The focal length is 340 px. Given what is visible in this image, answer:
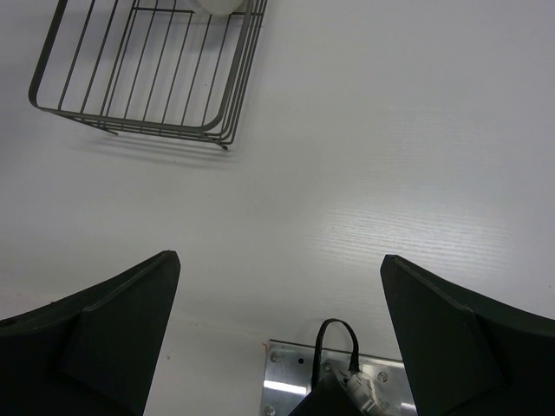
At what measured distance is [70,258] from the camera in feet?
1.548

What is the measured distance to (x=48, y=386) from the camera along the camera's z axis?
0.067 meters

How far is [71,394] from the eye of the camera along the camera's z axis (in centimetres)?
7.5

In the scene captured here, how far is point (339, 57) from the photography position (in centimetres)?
45.1

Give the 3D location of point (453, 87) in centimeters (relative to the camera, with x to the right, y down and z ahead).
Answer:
(20.9, -15.4, 41.8)

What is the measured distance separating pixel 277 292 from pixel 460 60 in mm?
368

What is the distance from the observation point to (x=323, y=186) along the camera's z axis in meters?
0.425

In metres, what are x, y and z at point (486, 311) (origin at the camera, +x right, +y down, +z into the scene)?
(0.049, 0.024, 0.083)

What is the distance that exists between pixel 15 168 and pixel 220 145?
0.337m

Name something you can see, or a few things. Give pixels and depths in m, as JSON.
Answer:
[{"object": "metal mounting plate", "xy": [287, 371], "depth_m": 0.373}]

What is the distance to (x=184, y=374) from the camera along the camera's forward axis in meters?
0.413

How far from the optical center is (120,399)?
0.097 meters

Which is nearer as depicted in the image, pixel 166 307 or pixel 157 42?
pixel 166 307

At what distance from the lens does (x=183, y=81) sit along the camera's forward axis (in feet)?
1.597

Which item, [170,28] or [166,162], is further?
[170,28]

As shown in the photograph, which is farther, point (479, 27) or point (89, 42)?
point (89, 42)

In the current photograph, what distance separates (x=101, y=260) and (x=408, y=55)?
0.489 metres

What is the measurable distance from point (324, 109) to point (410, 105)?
0.350ft
